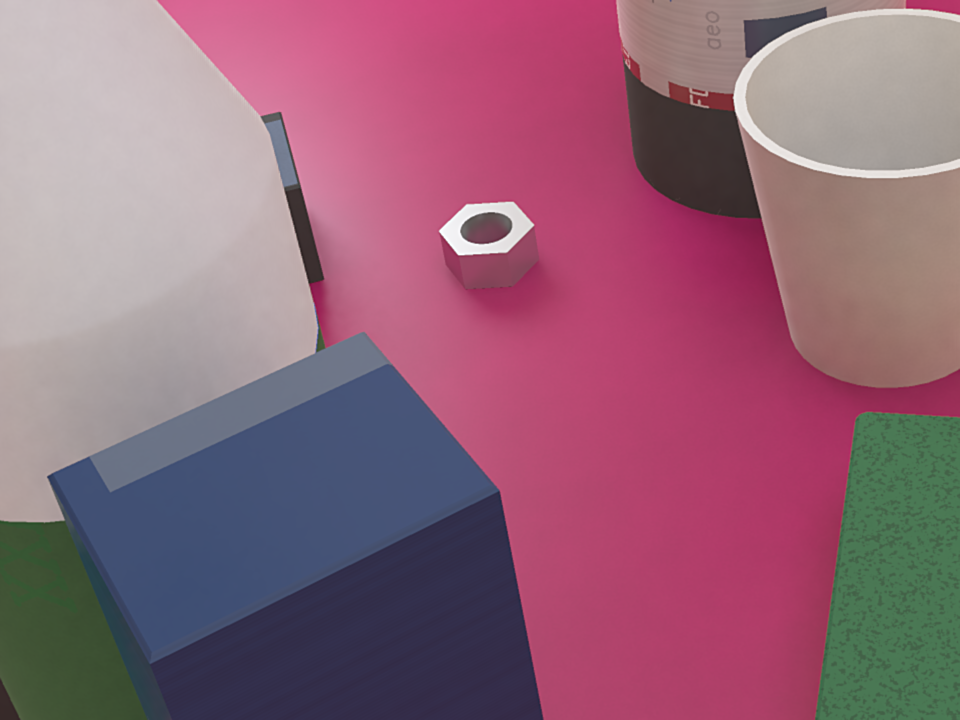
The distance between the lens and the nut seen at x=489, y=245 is 55.6 centimetres.
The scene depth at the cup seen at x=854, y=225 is 45.9 centimetres.
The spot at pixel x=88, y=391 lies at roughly 27.3 centimetres from the camera.
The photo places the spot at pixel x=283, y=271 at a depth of 29.5 centimetres.
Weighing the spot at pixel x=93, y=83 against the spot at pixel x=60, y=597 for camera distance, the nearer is the spot at pixel x=93, y=83.
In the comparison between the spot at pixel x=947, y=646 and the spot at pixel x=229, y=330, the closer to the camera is the spot at pixel x=229, y=330.
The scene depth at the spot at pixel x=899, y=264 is 46.6 centimetres.
